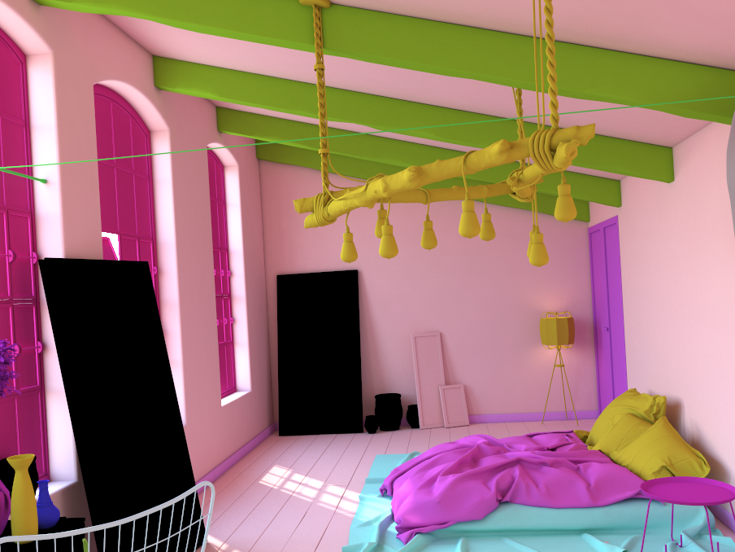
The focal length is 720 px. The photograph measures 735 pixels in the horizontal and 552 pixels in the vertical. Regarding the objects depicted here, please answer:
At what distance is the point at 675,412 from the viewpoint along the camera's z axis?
6374mm

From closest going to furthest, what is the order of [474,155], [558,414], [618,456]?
[474,155], [618,456], [558,414]

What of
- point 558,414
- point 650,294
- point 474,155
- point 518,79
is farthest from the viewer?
point 558,414

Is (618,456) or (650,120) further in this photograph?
(618,456)

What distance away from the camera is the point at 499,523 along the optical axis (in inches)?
208

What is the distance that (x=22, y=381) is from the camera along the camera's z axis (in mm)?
4628

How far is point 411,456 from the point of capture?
802cm

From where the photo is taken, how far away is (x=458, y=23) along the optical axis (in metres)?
4.30

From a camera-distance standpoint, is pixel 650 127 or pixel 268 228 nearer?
pixel 650 127

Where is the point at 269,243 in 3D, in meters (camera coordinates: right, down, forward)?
(-1.39, -0.45, 10.23)

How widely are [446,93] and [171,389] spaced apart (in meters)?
3.20

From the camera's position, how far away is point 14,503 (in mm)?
3194

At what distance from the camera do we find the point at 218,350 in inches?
312

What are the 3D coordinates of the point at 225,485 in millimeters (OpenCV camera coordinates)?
(-1435, 2117, 7233)

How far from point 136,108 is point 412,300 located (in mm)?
4726

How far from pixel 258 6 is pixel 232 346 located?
546 cm

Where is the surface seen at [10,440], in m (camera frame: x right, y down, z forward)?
(-2.23, 1.03, 4.46)

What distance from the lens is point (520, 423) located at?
965cm

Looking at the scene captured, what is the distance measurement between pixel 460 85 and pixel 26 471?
13.1ft

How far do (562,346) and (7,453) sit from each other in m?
6.93

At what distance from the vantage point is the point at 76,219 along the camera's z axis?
5.04m

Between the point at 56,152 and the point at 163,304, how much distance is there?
7.58 feet
